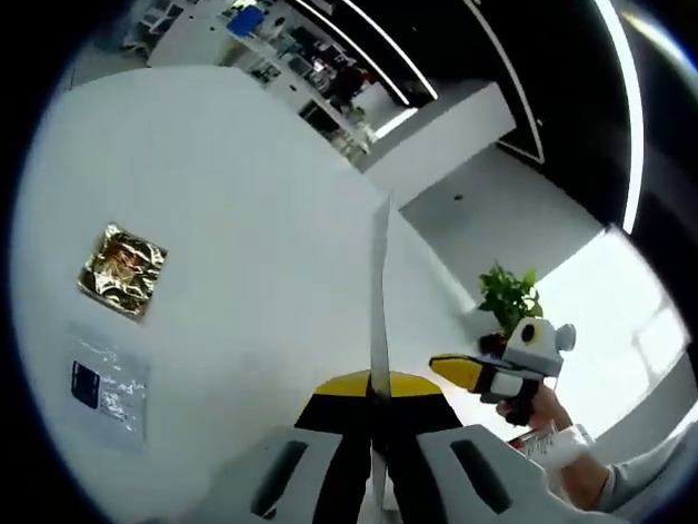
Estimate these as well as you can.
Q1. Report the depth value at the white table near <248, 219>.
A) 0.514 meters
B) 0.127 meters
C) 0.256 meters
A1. C)

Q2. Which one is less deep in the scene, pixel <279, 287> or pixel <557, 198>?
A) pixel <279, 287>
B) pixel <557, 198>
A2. A)

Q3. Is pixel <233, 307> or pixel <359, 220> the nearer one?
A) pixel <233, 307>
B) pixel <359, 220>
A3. A)

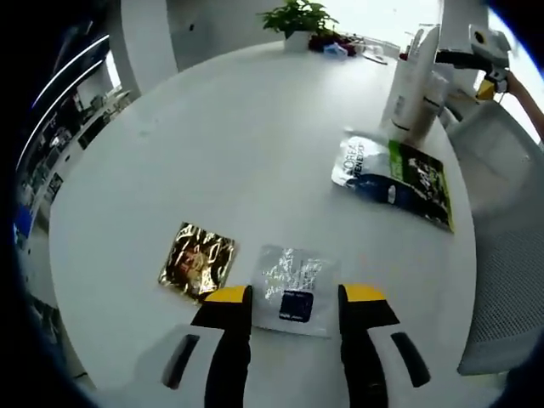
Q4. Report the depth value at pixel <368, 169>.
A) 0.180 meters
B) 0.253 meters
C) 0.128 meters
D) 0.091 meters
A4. A)

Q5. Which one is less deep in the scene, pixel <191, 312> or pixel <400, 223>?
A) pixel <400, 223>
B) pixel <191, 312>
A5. B)

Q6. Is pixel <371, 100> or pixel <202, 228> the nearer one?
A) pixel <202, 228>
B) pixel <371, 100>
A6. A)

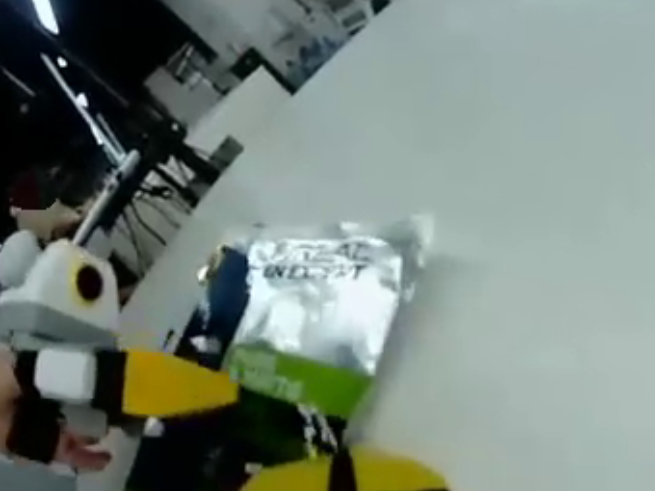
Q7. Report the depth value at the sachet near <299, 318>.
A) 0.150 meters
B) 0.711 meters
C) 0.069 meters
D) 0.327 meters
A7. A)

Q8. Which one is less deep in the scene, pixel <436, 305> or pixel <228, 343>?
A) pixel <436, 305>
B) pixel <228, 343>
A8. A)

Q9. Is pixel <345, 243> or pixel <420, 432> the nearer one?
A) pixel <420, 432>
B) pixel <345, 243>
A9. A)

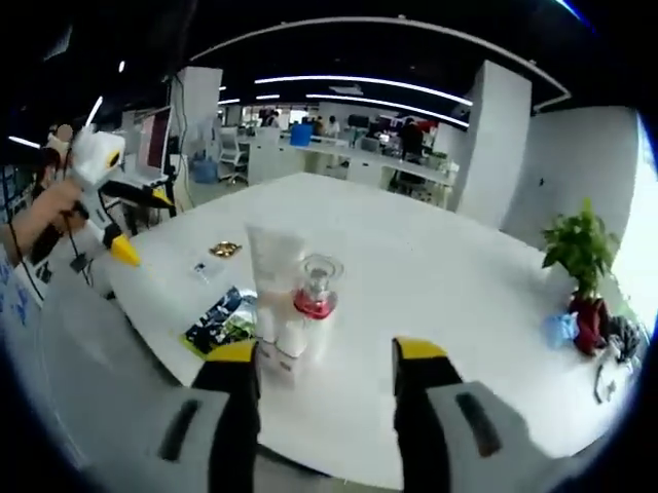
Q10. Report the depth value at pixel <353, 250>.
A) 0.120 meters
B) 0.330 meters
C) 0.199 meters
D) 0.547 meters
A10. D)

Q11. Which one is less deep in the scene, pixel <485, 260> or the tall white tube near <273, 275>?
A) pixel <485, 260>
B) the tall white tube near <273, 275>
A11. B)

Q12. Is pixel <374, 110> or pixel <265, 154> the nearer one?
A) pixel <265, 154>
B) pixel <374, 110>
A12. A)

